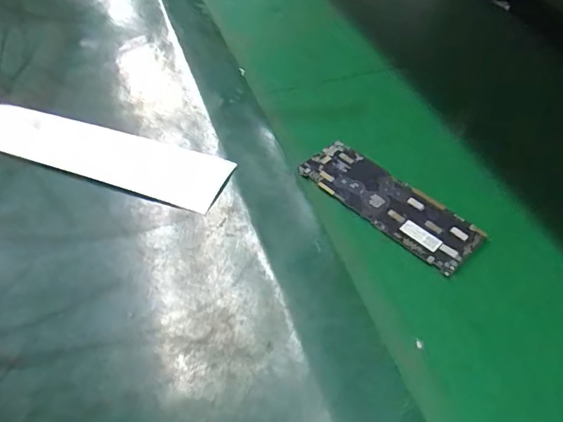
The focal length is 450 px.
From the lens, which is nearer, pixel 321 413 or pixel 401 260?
pixel 321 413

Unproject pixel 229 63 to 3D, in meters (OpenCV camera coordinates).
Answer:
(-0.046, -0.133, 0.409)

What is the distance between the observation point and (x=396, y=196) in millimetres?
303

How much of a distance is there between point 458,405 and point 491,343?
38mm

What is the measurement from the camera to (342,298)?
0.247m

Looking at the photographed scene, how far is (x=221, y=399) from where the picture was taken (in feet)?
0.730

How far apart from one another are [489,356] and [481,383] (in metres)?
0.015

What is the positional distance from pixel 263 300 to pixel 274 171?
94mm

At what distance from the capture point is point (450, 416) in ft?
0.702

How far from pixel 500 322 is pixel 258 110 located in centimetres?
23.4

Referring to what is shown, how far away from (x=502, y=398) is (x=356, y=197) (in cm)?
14.4

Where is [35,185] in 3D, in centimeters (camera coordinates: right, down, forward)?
(-17.0, -1.8, 32.1)

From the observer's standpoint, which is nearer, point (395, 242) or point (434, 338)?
point (434, 338)

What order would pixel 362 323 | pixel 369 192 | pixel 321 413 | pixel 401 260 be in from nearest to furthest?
pixel 321 413 → pixel 362 323 → pixel 401 260 → pixel 369 192

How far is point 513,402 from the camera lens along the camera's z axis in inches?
8.47

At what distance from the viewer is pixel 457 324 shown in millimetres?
242

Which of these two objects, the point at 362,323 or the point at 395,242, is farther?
the point at 395,242

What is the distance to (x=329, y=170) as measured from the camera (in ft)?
1.057

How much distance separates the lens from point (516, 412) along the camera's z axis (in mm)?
212

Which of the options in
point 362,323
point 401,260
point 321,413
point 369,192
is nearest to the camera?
point 321,413

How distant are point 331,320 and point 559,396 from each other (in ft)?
0.376

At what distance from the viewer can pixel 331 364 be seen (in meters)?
0.226

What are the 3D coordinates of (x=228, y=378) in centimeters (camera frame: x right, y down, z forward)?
(-2.6, 8.4, 22.9)
